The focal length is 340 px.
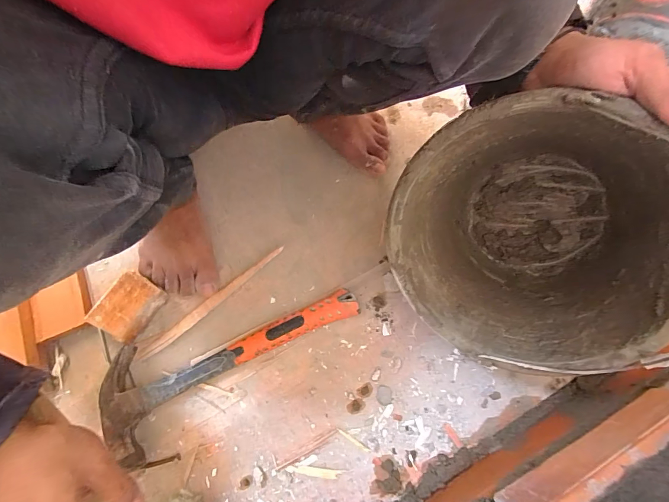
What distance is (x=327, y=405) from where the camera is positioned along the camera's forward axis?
0.40 m

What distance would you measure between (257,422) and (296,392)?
0.177 ft

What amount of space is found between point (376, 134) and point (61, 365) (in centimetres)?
50.9

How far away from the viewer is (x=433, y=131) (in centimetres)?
53.8

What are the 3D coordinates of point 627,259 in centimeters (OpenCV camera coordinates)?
(27.3, 0.8, 31.5)

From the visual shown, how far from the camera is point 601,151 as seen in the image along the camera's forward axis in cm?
36.7

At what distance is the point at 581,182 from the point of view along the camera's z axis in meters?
0.39

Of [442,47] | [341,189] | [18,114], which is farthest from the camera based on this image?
[341,189]

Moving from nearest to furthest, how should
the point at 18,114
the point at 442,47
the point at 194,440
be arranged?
the point at 18,114, the point at 442,47, the point at 194,440

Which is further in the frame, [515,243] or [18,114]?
[515,243]

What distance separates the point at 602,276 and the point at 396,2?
0.32 meters

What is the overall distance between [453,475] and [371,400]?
11.4cm

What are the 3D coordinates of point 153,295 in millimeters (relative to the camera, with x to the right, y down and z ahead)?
(-218, 54, 406)

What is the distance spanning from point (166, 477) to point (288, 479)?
13.2cm

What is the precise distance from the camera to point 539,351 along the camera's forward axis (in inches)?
12.56

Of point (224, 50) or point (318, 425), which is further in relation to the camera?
point (318, 425)

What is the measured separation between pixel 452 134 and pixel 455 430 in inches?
12.80

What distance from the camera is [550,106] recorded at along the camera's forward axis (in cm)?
25.4

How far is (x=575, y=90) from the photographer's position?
0.24 meters

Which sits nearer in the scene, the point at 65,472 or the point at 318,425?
the point at 65,472

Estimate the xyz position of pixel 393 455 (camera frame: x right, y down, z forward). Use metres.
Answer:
(0.066, 0.230, 0.380)

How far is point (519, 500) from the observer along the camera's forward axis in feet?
0.94

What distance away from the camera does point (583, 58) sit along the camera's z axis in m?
0.23
